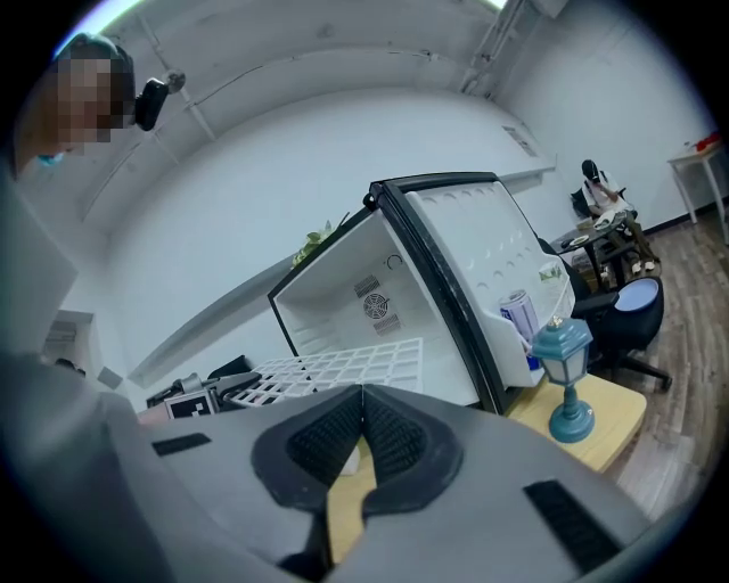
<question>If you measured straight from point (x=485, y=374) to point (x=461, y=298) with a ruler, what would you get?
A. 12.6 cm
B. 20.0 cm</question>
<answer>A</answer>
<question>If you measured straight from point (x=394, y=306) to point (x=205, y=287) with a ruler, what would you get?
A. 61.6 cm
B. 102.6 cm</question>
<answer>B</answer>
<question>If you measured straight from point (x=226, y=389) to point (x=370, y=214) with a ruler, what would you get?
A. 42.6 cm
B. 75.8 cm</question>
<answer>A</answer>
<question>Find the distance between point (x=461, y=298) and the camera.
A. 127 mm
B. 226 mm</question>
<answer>B</answer>
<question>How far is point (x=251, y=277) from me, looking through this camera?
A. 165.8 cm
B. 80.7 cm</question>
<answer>B</answer>
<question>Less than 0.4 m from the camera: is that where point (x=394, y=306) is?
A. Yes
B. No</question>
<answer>B</answer>
